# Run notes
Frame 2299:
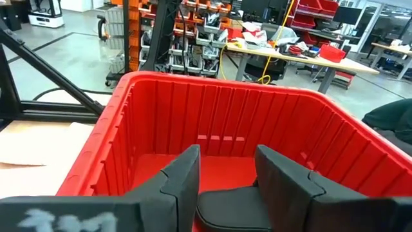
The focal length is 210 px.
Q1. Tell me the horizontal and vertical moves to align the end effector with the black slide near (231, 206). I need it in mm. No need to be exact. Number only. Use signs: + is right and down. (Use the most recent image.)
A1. 34, 225

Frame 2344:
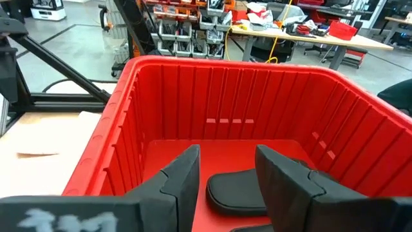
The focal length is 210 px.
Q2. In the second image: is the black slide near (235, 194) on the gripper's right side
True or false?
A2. true

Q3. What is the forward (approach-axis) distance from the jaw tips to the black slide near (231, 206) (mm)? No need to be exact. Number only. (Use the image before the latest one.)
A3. 197

